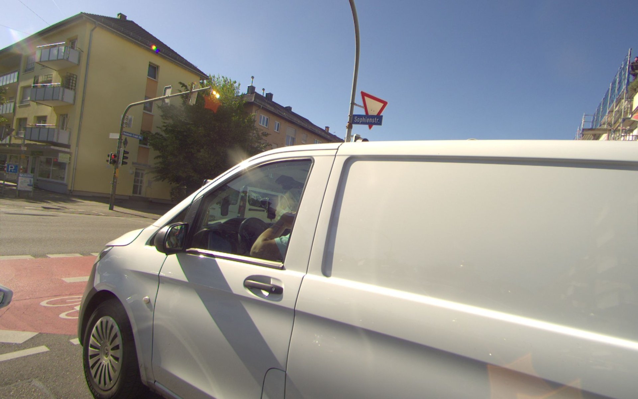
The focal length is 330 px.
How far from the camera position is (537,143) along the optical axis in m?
1.05

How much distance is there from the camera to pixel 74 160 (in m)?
23.3

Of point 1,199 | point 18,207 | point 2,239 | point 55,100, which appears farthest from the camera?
point 55,100

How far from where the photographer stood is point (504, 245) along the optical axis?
1363mm

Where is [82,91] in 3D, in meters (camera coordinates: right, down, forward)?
(-16.91, -8.03, 23.35)

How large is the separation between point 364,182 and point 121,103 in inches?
1169

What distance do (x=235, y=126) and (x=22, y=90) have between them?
859 inches

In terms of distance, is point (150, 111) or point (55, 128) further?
point (150, 111)

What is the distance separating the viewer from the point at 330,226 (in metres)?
3.31

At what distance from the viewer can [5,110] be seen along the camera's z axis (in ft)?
102

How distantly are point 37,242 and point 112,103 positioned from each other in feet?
73.6

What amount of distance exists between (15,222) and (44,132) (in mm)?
18905

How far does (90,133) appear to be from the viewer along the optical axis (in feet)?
78.7

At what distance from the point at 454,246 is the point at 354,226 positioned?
1.57 feet

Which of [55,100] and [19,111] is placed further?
[19,111]

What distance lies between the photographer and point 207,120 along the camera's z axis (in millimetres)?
23852

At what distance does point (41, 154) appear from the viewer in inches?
1032

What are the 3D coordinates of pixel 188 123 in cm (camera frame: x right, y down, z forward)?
(-1038, -644, 2580)

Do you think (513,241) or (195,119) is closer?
(513,241)

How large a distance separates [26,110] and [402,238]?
38.0m

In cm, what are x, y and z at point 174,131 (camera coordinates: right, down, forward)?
(-1101, -557, 2482)

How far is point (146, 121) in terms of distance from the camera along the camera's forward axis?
1078 inches

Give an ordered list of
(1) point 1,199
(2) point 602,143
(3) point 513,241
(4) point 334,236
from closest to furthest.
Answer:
(2) point 602,143
(3) point 513,241
(4) point 334,236
(1) point 1,199
